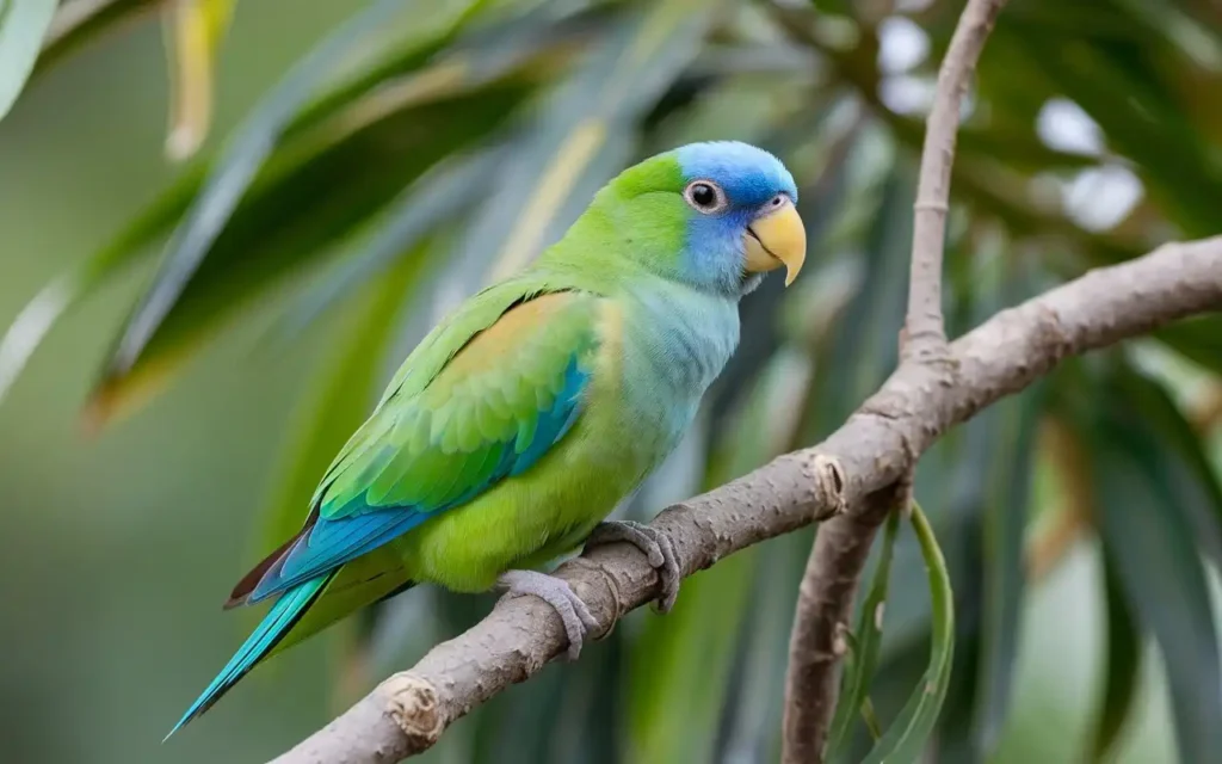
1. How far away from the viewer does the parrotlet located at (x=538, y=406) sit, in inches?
16.1 inches.
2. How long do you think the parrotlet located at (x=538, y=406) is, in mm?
175 millimeters.
